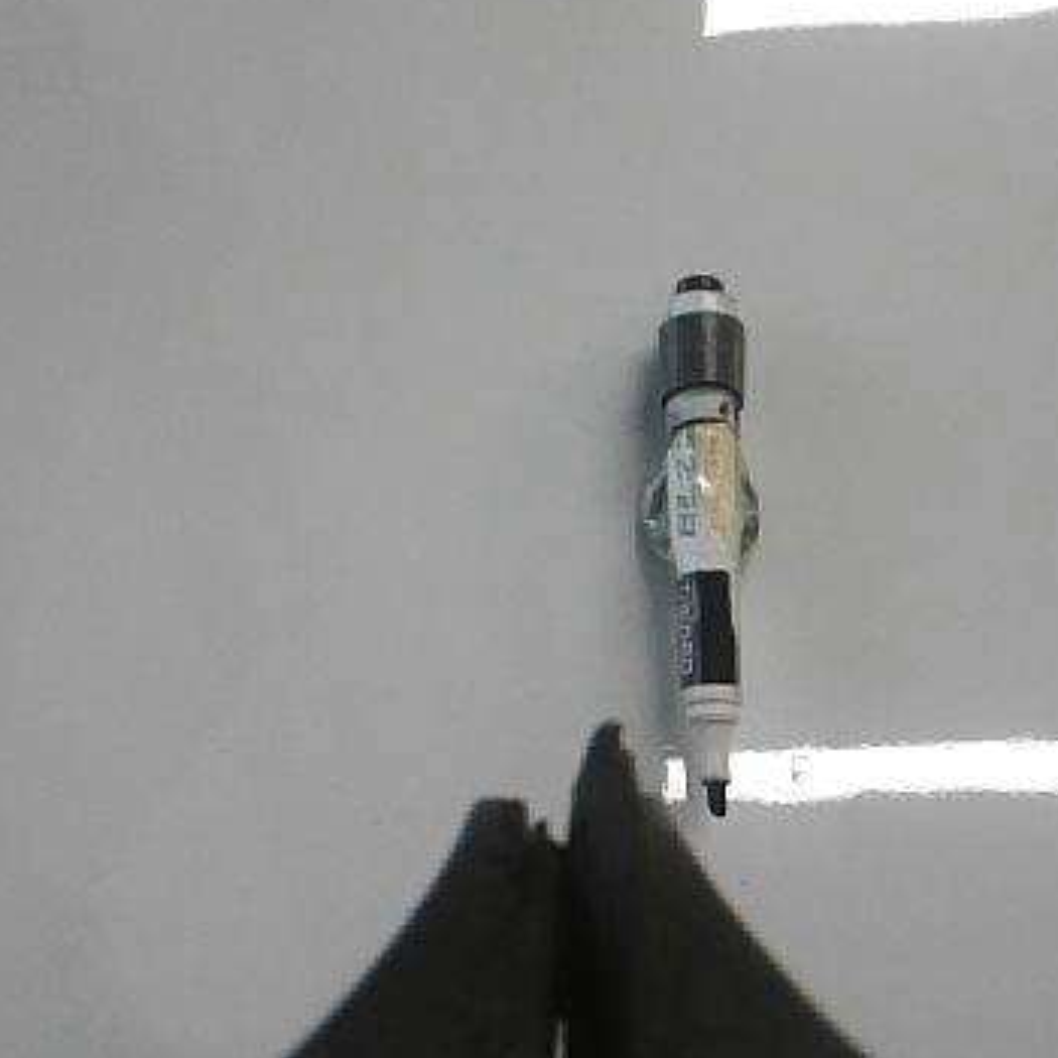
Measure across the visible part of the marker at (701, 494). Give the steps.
True span ≈ 12.2 cm
Endpoints: (701, 276), (701, 781)
Span in pixels = 781 − 276 = 505 px
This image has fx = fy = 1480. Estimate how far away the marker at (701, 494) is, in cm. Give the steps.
Distance = focal length × true span / span in pixels = 1480 × 12.2 / 505 = 35.8 cm
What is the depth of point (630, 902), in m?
0.10
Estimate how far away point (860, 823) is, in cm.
36.7
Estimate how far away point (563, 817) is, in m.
0.36
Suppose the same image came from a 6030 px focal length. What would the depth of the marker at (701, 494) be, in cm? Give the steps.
Distance = focal length × true span / span in pixels = 6030 × 12.2 / 505 = 145.7 cm
